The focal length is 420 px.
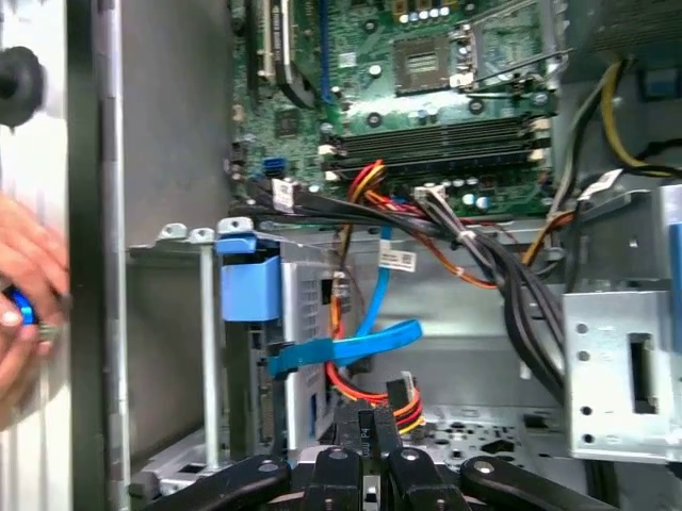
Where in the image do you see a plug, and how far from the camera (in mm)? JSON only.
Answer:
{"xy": [402, 397], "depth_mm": 204}

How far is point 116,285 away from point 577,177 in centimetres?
28.7

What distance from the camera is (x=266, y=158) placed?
0.346m

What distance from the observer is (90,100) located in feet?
0.658

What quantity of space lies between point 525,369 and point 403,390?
92 millimetres

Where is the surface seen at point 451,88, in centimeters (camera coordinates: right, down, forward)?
(8.3, -12.6, 30.9)

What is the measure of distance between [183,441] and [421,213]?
7.66 inches

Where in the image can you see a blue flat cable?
(352, 343)

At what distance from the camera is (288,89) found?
0.282 metres

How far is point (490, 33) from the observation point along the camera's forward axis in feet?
0.987

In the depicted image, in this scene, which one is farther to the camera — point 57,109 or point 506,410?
point 57,109

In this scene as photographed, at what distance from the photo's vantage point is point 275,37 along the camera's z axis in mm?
273

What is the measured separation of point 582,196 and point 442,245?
114 mm

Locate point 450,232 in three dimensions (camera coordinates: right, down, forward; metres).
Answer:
(0.066, -0.016, 0.252)

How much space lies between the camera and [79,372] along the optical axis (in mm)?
197

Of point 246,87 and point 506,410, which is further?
point 246,87

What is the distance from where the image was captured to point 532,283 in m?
0.221

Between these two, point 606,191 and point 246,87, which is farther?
point 246,87

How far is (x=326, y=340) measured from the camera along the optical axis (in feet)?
0.534
